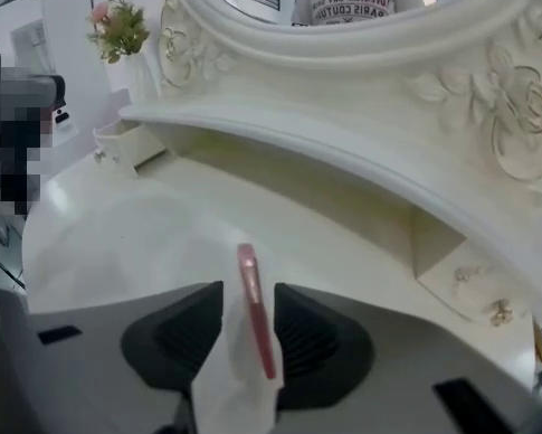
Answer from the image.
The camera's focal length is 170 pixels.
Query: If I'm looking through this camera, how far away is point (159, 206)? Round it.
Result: Point (159, 206) sits about 18 cm away.
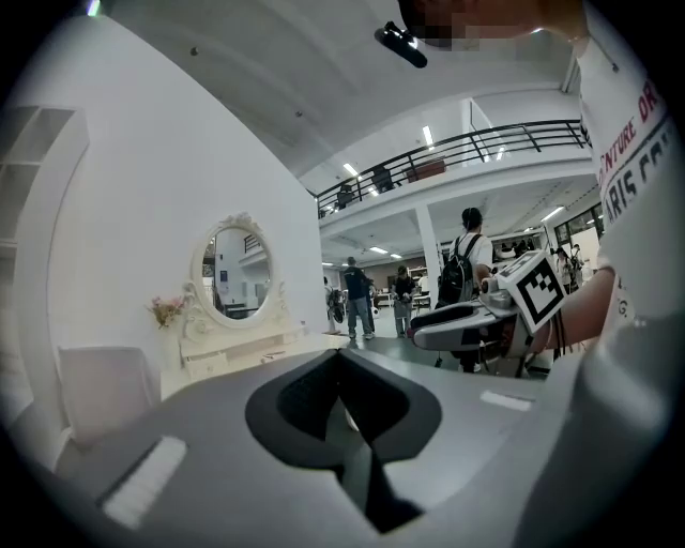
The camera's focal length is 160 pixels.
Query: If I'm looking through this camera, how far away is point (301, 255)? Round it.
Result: Point (301, 255) sits about 135 cm away.
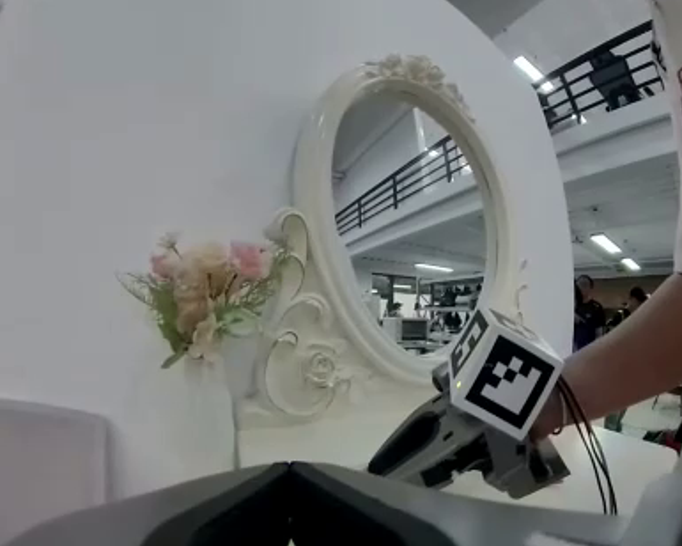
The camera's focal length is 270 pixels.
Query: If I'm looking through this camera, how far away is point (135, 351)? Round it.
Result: Point (135, 351) sits about 30 cm away.
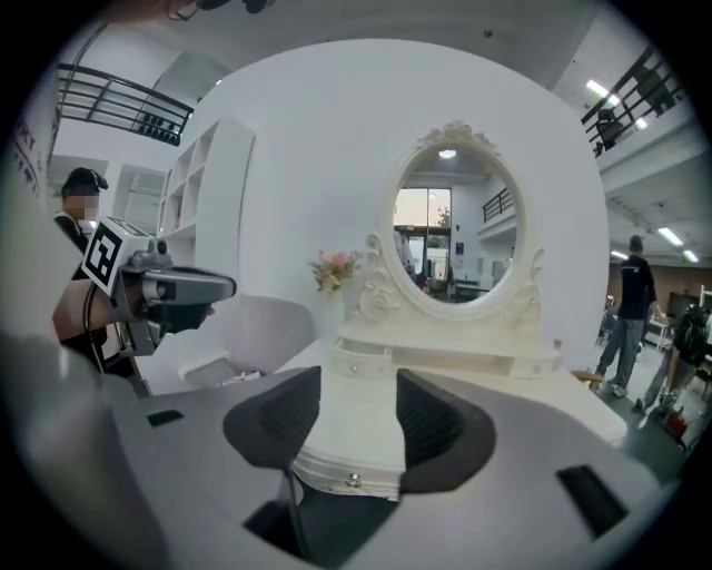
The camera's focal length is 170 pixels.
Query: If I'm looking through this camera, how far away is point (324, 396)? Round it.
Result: Point (324, 396) sits about 35 cm away.
